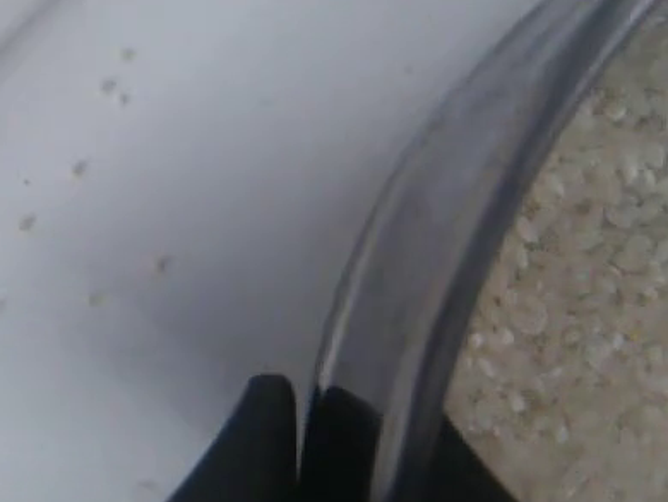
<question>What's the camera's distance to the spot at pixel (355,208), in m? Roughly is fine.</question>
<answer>0.14 m</answer>
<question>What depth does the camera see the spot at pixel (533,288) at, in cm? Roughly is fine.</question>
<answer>14 cm</answer>
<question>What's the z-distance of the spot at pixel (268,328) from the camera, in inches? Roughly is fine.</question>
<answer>5 in</answer>
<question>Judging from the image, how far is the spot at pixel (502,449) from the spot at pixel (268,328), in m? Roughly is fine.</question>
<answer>0.04 m</answer>
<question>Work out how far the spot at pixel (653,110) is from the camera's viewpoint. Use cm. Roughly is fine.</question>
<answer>14 cm</answer>
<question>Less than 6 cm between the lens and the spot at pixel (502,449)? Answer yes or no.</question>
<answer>No</answer>
